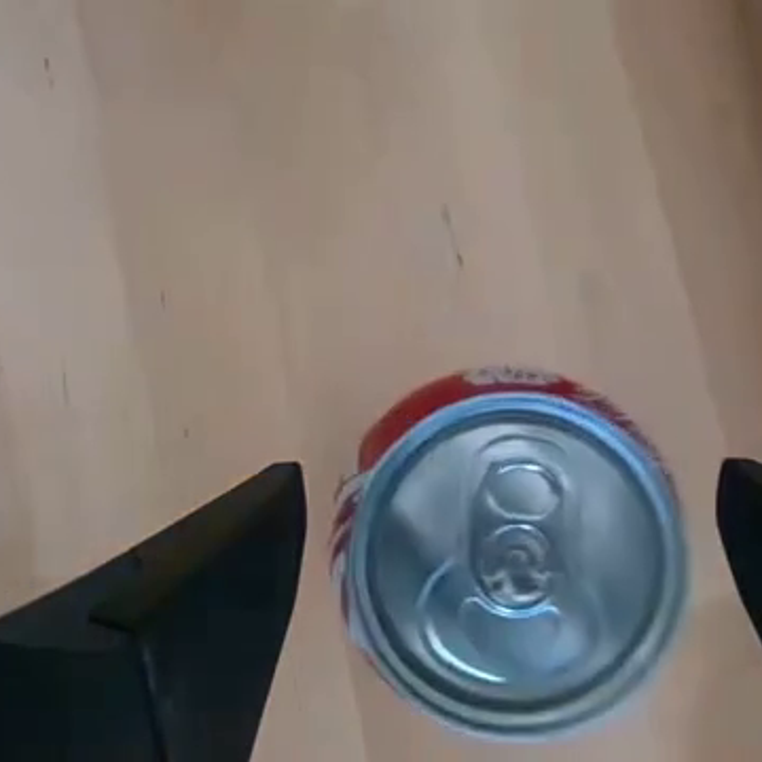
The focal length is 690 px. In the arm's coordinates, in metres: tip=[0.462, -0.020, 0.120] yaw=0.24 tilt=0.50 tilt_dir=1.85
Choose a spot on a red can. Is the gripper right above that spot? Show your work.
Red can: pixel (509, 555)
Going straight down, the gripper lands at: (506, 496)
Offset right in the picture ≈ 0.001 m
Offset up in the picture ≈ -0.009 m
Picture right, in the arm's axes = (cos(yaw), sin(yaw)) = (cos(0.24), sin(0.24)) = (0.971, 0.238)
Picture up, in the arm's axes = (-sin(yaw), cos(yaw)) = (-0.238, 0.971)
Move = offset right × picture right + offset up × picture up = 0.001 × (0.971, 0.238) + (-0.009) × (-0.238, 0.971) = (0.003, -0.009) m
Goal = tip + move = (0.462, -0.020) + (0.003, -0.009) = (0.465, -0.029) m
Length of the move = √(0.003² + (-0.009)²) = 0.009 m
Lined up (within 0.02 m)? 0.009 < 0.02, so yes
